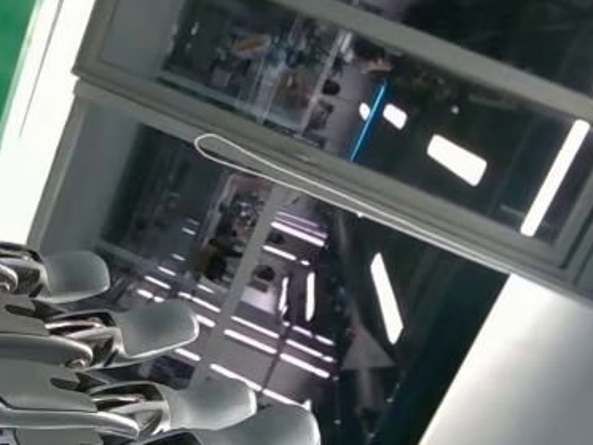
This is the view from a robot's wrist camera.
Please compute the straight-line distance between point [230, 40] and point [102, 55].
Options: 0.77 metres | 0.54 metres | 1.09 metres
0.54 metres

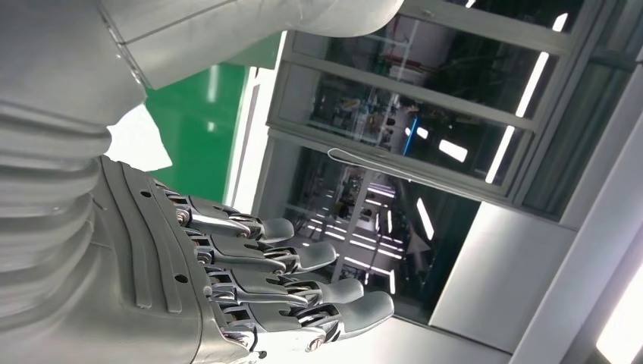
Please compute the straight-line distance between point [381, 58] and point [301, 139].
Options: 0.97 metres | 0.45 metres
0.97 metres

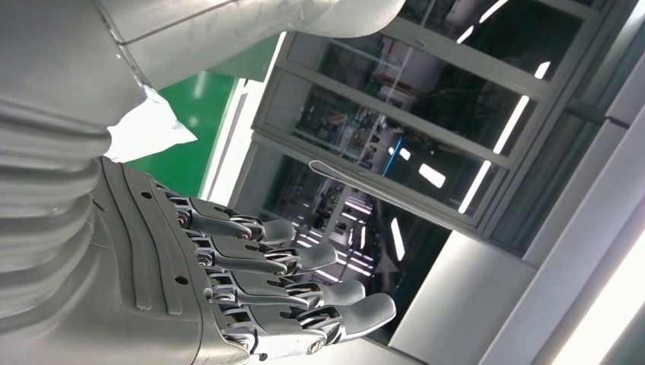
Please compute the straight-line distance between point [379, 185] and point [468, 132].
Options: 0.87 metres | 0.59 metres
0.87 metres

